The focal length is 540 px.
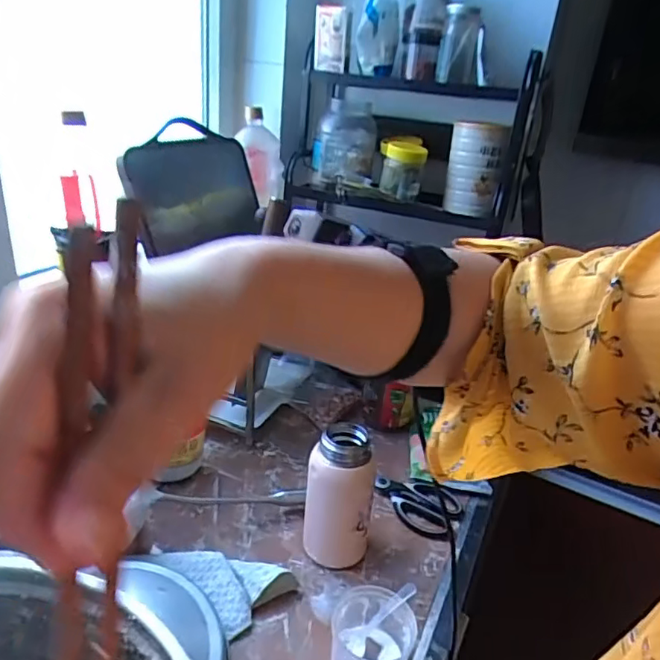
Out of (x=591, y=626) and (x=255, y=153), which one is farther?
(x=591, y=626)

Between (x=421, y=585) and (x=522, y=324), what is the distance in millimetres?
451

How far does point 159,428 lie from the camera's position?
163 mm

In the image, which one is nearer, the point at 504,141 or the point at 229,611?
the point at 229,611

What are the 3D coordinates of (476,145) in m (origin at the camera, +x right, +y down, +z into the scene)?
(0.243, -0.306, 0.895)

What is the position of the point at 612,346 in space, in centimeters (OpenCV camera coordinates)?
(13.1, 0.7, 25.0)

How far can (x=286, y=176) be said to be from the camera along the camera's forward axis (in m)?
1.007

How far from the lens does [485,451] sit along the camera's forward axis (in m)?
0.373

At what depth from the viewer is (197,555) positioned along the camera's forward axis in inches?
24.46

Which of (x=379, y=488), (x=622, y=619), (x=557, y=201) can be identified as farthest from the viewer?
(x=622, y=619)

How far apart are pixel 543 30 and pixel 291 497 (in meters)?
0.823

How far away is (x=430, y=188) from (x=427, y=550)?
66.4 centimetres

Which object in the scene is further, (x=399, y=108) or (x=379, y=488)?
(x=399, y=108)

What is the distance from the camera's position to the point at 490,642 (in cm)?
130.2

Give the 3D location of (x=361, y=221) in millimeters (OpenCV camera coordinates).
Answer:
(56, -192, 955)

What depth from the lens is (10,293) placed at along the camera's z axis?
711 millimetres

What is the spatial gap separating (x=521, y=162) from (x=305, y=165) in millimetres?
413

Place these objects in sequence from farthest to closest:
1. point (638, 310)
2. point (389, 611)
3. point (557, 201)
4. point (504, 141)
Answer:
point (557, 201), point (504, 141), point (389, 611), point (638, 310)

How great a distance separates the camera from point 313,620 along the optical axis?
23.13 inches

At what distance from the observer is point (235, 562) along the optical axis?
615mm

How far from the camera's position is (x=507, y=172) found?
955 millimetres

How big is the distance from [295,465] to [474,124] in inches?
24.21

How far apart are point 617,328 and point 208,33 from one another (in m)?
1.111
